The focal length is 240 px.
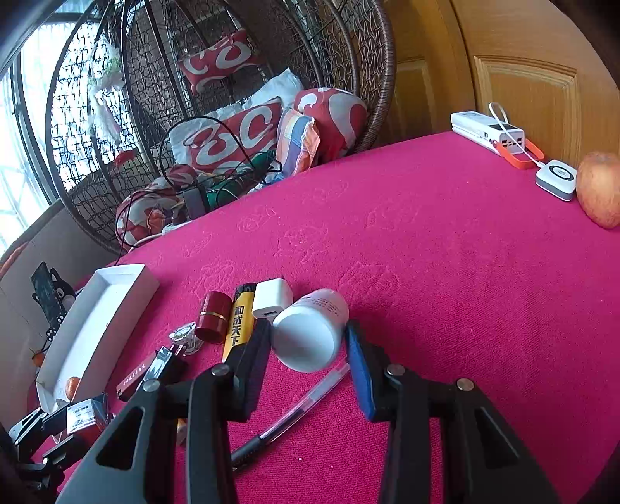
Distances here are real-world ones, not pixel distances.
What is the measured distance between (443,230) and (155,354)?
306mm

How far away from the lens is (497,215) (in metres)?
0.181

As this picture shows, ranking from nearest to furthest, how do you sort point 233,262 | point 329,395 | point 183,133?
point 329,395, point 233,262, point 183,133

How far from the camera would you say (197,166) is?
2.365 ft

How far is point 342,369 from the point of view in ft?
0.454

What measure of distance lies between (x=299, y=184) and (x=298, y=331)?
0.988 feet

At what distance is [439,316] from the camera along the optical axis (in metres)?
0.143

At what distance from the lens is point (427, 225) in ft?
0.687

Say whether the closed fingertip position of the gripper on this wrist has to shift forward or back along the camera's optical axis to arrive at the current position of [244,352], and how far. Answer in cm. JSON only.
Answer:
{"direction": "back", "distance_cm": 3.9}

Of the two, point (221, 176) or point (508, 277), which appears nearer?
point (508, 277)

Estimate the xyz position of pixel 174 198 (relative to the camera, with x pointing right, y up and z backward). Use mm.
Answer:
(-374, 178, -580)

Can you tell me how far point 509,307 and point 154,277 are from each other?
0.405m

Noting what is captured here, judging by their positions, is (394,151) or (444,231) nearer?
(444,231)

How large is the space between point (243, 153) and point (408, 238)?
0.689 meters

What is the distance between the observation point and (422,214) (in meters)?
0.223

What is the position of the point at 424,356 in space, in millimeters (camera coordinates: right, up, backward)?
(74, -60, -128)

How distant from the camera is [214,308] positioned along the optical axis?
19.2 centimetres

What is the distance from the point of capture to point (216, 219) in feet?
1.286

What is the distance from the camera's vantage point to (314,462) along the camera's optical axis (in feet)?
0.336

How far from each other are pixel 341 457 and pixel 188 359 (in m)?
0.159

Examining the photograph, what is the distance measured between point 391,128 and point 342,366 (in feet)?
2.593

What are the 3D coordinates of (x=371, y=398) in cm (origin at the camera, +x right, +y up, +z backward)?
(2.1, -4.6, -6.8)

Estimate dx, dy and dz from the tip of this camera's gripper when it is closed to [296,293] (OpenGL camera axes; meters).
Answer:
(-0.011, 0.009, -0.079)

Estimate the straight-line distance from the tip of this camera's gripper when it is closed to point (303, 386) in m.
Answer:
0.049

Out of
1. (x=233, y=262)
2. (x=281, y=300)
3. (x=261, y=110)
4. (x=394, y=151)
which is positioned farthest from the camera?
(x=261, y=110)

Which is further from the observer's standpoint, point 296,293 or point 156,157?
point 156,157

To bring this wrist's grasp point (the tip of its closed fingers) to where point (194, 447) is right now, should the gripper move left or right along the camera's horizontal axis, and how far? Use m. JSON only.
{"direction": "left", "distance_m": 0.030}
